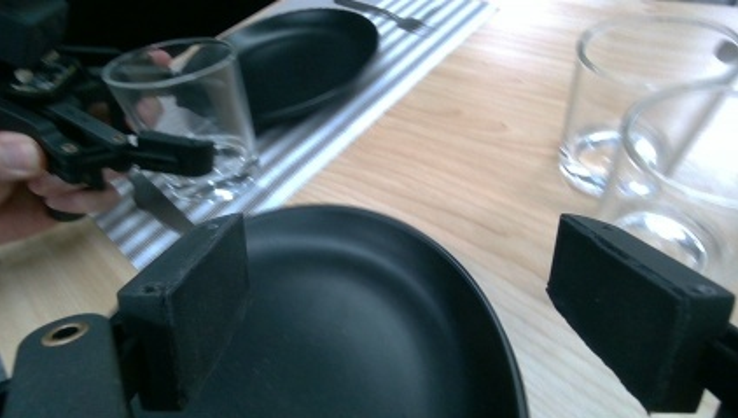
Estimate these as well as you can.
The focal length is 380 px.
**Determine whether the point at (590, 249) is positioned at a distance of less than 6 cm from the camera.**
no

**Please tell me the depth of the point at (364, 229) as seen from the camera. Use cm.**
21.9 cm

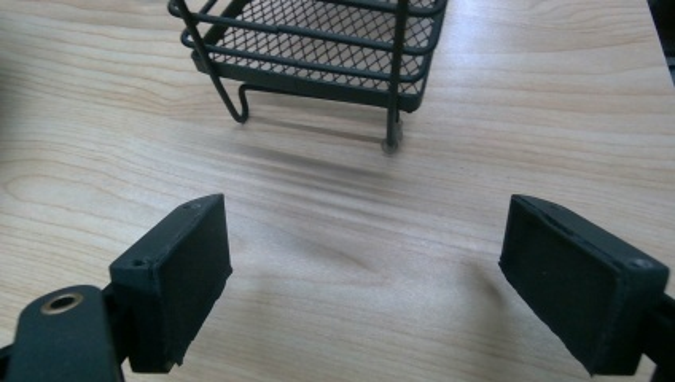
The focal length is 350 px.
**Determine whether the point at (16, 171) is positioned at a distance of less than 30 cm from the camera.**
yes

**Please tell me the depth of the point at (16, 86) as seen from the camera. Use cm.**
16.7 cm

